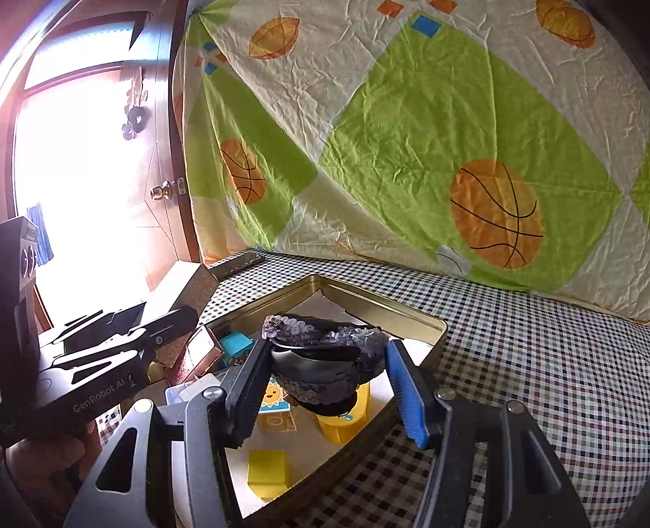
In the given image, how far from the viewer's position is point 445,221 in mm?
339

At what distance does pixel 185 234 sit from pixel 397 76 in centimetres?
72.0

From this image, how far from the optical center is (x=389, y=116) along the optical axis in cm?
30.9

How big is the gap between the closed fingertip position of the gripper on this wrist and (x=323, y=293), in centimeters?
21.8

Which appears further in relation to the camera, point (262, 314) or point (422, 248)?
point (422, 248)

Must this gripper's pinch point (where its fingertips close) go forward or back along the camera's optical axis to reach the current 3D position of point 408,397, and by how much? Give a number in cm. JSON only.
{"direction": "back", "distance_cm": 4.6}

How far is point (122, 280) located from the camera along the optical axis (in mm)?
1094

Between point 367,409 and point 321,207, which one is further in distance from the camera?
point 321,207

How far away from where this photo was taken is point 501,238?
0.977 ft

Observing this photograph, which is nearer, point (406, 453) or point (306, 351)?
point (306, 351)

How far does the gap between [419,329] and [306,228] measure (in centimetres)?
33.3

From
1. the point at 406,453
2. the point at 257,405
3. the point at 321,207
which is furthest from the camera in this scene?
the point at 321,207

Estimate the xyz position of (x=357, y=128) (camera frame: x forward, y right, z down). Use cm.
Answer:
(34.4, 4.7, -24.1)

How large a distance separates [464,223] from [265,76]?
1.521 ft

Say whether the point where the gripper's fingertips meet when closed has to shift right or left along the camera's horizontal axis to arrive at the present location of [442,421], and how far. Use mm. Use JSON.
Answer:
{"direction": "right", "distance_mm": 36}

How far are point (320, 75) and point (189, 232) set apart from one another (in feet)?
1.97

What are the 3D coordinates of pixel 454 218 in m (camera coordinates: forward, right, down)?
(0.329, 0.188, -0.091)

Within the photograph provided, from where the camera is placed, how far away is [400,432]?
172 millimetres

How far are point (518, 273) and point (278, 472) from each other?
1.299 ft

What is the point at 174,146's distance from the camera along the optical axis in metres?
0.57

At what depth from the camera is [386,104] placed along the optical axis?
300 millimetres

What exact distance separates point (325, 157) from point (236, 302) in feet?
0.96

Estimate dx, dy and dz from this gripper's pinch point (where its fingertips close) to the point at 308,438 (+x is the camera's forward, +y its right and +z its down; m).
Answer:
(0.041, -0.017, 0.090)

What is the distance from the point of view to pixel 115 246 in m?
1.02

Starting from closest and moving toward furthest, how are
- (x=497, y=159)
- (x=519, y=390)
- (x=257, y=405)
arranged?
(x=257, y=405), (x=519, y=390), (x=497, y=159)

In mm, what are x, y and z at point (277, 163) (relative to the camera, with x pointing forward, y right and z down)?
(465, -103, -237)

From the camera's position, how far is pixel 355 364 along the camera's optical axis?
10.5 centimetres
